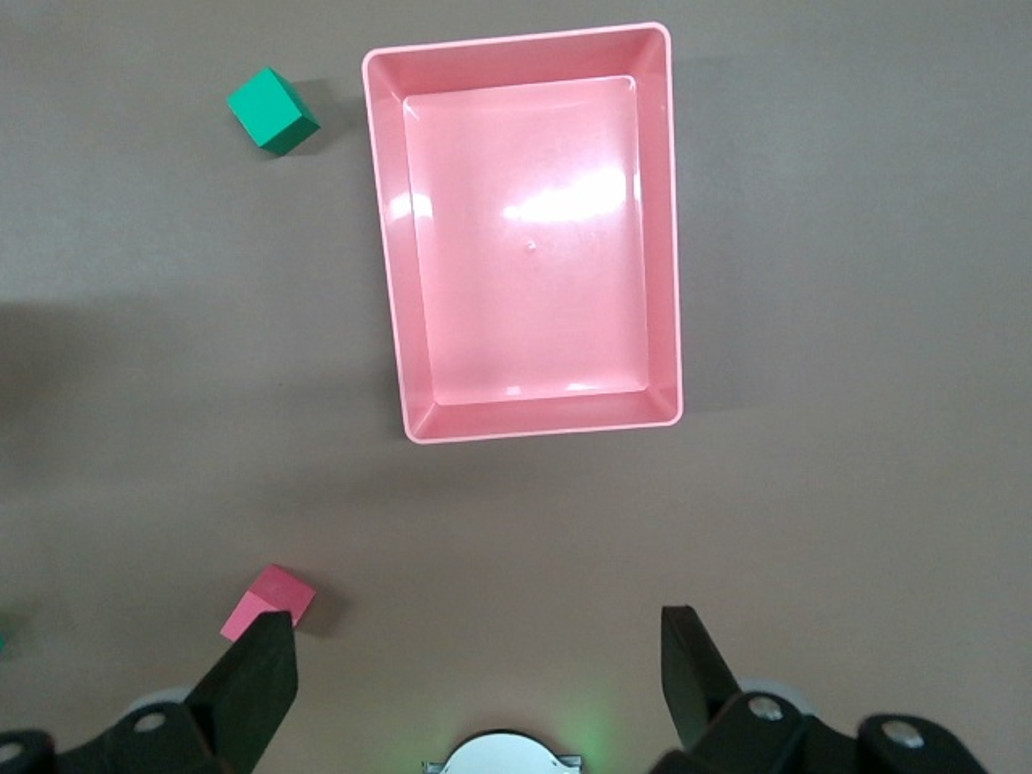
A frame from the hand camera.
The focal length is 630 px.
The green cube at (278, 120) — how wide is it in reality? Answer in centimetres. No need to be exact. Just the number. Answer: 6
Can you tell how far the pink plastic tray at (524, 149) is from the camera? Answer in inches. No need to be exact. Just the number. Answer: 23
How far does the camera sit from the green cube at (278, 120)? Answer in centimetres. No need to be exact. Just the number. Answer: 54
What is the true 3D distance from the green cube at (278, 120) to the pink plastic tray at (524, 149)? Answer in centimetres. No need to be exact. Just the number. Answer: 22
